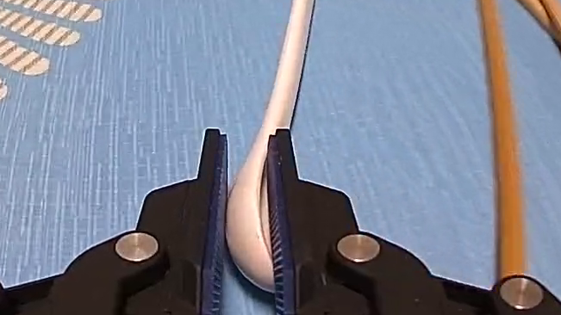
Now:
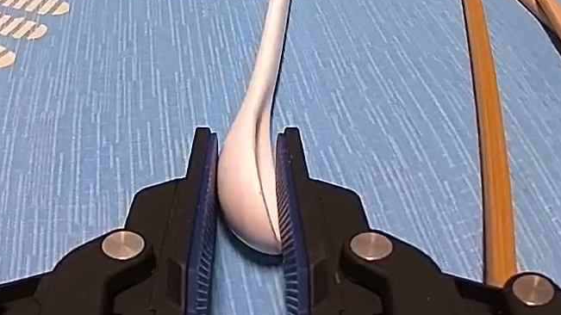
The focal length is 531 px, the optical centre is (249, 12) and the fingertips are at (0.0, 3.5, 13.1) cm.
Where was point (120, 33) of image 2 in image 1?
[153, 41]
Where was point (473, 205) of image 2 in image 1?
[490, 223]
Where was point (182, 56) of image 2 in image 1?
[215, 66]
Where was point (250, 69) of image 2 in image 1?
[273, 79]
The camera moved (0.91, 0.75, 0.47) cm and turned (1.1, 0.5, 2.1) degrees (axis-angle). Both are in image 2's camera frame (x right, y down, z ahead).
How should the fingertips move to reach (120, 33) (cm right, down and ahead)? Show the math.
Match in image 1: (153, 41)
Lens distortion: too large to triangulate
Depth by eye ~ 17.3 cm
Right of the camera = (x - centre x) * depth / focal length = (120 - 249) * 17.3 / 531 = -4.2 cm
Down from the camera = (y - centre y) * depth / focal length = (33 - 12) * 17.3 / 531 = 0.7 cm
Offset = (right, down, depth) - fingertips = (-4.2, 0.7, 17.3) - (0.0, 3.5, 13.1) = (-4.2, -2.8, 4.2) cm
Would closing now pinch that exact spot? no
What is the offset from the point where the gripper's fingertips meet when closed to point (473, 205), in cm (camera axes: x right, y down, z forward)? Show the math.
Match in image 1: (490, 223)
Lens distortion: too large to triangulate
Depth by eye ~ 11.8 cm
Right of the camera ~ 5.6 cm
Down from the camera ~ 4.8 cm
Offset = (right, down, depth) - fingertips = (5.6, 4.8, 11.8) - (0.0, 3.5, 13.1) = (5.6, 1.3, -1.3) cm
Would closing now pinch that exact spot? no
